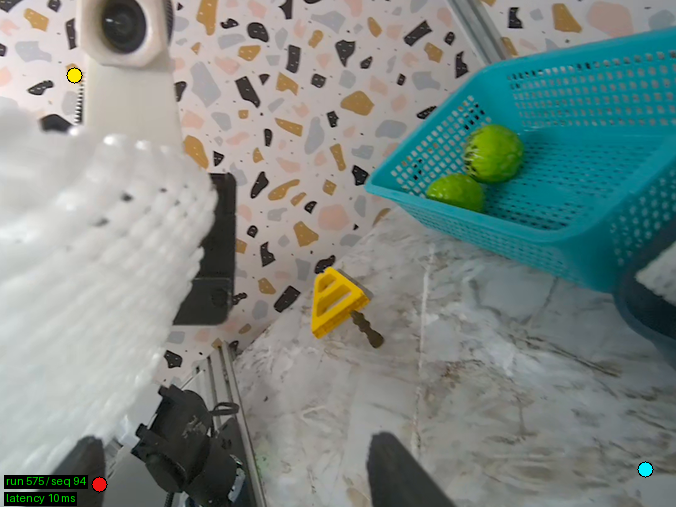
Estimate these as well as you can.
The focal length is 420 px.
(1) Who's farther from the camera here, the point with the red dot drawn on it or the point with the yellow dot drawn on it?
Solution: The point with the yellow dot drawn on it
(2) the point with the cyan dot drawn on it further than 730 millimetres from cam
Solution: No
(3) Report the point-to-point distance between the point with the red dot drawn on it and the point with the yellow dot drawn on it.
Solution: 735 millimetres
